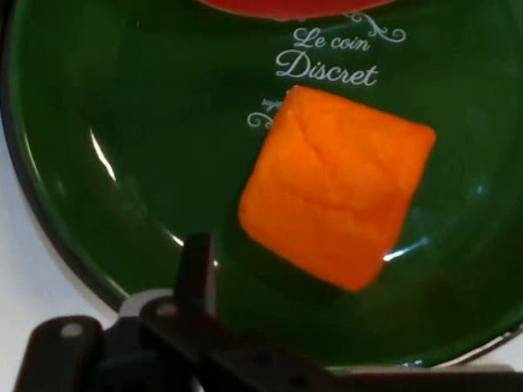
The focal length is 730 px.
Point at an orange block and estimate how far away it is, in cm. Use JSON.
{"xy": [336, 183], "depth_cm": 21.9}
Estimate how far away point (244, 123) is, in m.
0.281
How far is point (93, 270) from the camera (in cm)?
23.8
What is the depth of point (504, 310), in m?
0.238
